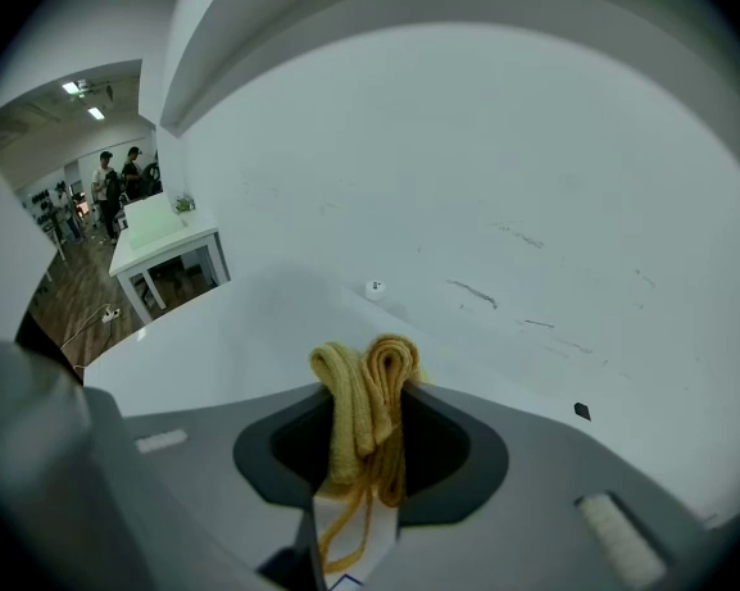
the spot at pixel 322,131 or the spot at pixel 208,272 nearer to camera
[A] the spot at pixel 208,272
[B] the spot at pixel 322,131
B
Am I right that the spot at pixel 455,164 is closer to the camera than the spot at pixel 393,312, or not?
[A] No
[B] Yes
B
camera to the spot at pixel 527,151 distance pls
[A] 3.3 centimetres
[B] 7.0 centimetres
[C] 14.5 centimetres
C
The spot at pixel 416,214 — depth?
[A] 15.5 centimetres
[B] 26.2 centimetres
B
